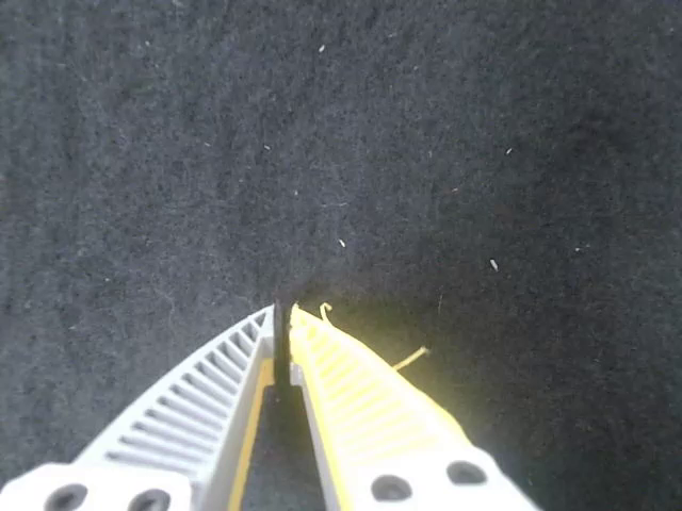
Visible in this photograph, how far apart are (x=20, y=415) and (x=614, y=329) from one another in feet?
0.527

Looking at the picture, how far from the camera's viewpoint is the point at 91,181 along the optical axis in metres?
0.132

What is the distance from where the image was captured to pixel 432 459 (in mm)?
76

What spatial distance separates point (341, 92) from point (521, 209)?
5.9 cm

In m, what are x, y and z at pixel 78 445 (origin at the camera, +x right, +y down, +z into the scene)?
(-0.066, 0.052, 0.129)

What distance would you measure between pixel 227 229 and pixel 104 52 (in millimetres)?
59

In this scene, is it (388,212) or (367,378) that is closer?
(367,378)

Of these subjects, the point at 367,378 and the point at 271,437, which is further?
the point at 271,437

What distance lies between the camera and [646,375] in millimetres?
131

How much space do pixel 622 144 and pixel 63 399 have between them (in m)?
0.167

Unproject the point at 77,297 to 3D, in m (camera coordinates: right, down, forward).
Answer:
(-0.067, 0.013, 0.131)

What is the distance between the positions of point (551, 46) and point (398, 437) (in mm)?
114

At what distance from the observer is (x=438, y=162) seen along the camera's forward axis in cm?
13.3

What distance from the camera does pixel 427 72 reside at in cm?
13.4

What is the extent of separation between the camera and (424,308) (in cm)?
13.1

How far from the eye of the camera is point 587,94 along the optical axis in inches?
5.30

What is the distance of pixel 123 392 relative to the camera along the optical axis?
13.0 cm

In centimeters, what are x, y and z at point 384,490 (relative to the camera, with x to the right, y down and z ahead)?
(0.8, 3.6, 7.3)

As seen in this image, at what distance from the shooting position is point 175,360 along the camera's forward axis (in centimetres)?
13.0
